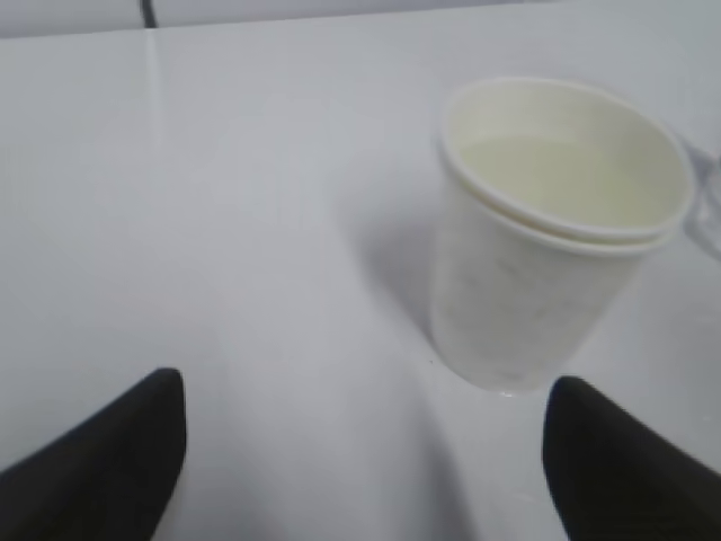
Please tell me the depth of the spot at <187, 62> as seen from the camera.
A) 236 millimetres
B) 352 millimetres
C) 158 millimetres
B

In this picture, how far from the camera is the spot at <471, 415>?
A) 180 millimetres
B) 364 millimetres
A

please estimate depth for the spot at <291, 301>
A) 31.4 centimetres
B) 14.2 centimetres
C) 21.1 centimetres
C

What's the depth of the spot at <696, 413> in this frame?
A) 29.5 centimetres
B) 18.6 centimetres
B

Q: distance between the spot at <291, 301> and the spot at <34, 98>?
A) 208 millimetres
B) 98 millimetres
A

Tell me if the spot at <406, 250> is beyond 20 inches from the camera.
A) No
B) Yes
A

